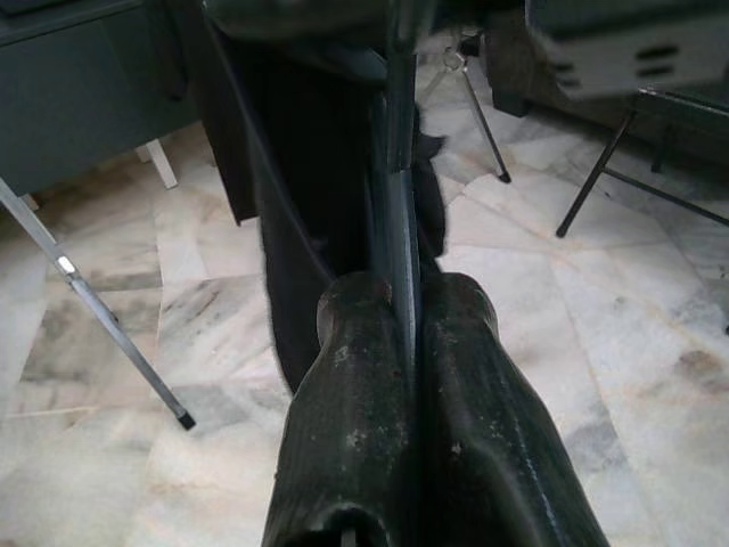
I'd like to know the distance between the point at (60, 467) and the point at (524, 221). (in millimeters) Around 1188 mm
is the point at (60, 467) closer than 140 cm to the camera Yes
